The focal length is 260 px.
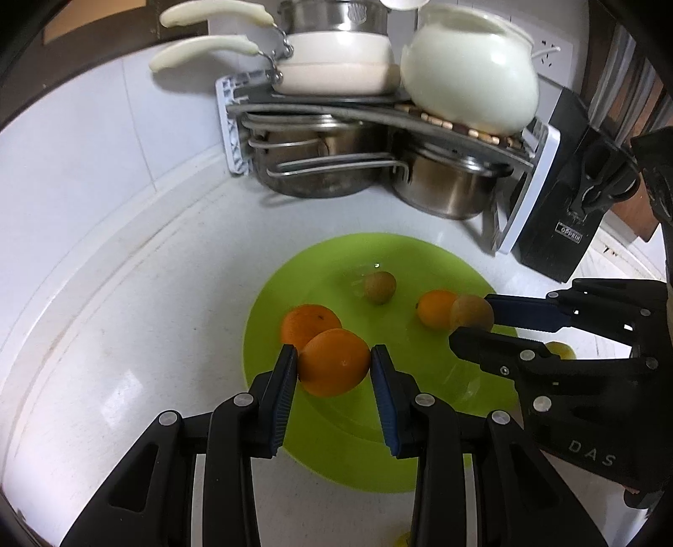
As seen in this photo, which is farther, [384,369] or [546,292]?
[546,292]

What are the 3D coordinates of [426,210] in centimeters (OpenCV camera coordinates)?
(12.1, -9.8, 31.3)

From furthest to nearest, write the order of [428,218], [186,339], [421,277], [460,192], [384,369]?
[428,218] → [460,192] → [421,277] → [186,339] → [384,369]

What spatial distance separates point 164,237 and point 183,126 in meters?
0.156

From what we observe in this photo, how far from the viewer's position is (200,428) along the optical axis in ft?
0.214

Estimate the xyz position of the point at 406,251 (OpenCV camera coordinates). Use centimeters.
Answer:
(7.0, -3.3, 24.3)

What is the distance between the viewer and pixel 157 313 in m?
0.209

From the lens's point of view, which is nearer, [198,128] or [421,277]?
[421,277]

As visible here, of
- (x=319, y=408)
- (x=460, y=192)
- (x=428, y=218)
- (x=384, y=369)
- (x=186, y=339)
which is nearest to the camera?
(x=384, y=369)

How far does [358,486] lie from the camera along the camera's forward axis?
0.381 feet

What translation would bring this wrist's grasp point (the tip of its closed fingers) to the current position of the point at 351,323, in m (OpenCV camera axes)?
(0.014, -0.004, 0.075)

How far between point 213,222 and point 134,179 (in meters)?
0.128

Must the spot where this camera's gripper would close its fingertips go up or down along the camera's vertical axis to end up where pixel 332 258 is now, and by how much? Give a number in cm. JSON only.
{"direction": "up", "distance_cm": 5.9}

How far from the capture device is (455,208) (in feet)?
0.976

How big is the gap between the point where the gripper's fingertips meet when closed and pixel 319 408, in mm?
54

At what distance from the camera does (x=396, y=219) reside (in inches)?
12.01

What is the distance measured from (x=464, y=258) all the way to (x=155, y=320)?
32.9cm

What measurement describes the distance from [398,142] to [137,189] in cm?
34.0

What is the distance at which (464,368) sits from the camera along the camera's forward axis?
178 mm

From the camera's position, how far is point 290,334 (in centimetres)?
16.1

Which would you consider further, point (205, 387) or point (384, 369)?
point (205, 387)

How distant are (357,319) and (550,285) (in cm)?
25.8

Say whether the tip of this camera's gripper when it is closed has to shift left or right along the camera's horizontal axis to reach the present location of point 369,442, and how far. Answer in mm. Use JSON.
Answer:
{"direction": "right", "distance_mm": 22}

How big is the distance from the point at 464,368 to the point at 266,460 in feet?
0.526

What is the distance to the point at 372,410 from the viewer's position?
161 mm

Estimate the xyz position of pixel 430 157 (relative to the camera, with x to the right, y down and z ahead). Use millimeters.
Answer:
(111, -147, 255)

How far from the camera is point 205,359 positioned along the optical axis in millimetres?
184
